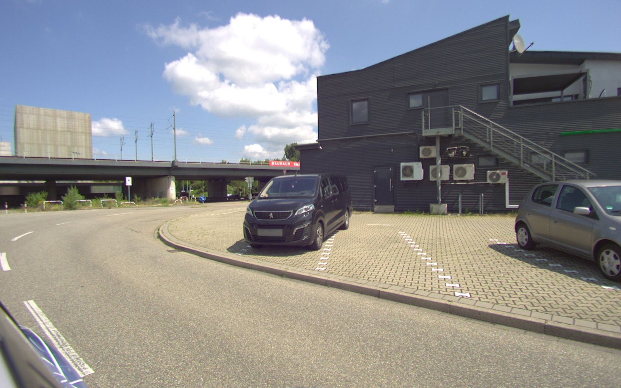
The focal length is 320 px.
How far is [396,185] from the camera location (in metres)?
16.4

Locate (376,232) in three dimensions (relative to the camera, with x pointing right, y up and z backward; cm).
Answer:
(217, -119, -984)

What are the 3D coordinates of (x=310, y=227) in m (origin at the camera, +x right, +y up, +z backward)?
(0.11, -0.77, -7.37)

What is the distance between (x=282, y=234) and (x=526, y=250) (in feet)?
17.4

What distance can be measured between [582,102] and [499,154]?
3.66 meters

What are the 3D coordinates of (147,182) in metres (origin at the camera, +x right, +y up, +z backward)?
(-30.46, 1.97, -62.03)

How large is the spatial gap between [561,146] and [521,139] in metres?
2.33

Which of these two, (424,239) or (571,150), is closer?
(424,239)

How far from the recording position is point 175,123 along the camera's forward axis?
5381 centimetres

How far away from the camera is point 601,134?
13.4 metres

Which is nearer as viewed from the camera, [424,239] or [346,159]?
[424,239]

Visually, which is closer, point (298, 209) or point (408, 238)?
point (298, 209)

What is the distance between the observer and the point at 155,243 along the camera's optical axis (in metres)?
10.3

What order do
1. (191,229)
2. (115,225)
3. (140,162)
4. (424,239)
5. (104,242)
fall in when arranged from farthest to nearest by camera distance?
(140,162)
(115,225)
(191,229)
(104,242)
(424,239)

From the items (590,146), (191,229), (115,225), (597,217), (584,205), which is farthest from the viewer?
(115,225)

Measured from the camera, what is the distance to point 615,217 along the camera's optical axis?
499 centimetres

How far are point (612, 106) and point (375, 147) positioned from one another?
969cm

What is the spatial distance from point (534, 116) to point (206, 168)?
52069 millimetres

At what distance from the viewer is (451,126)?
1543cm

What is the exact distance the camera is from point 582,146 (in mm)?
13530

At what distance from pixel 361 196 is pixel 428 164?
3.62 m

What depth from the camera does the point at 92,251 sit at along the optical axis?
8743 mm

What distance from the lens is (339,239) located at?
29.5ft
